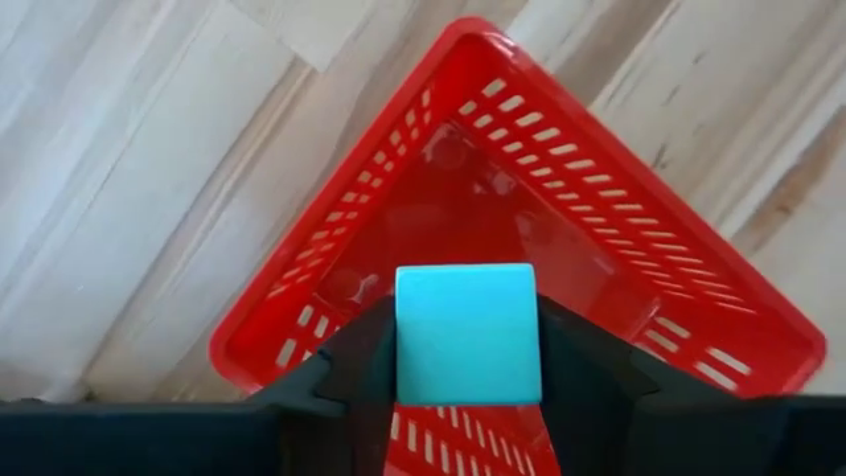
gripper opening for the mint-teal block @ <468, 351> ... 2.9 centimetres
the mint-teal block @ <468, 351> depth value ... 8.7 centimetres
